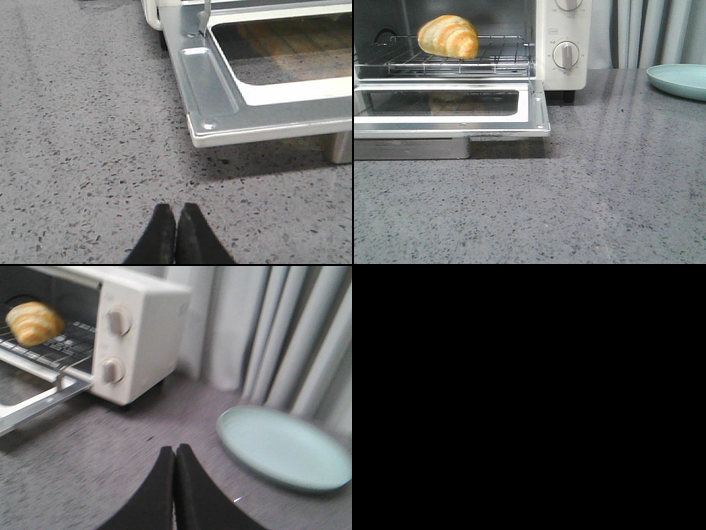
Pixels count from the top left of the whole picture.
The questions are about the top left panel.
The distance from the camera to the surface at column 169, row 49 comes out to 9.4 inches.
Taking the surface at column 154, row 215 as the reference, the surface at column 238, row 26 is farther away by 8.2 inches.
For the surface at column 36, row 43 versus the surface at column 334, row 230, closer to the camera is the surface at column 334, row 230.
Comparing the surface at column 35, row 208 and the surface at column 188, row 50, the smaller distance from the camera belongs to the surface at column 35, row 208.
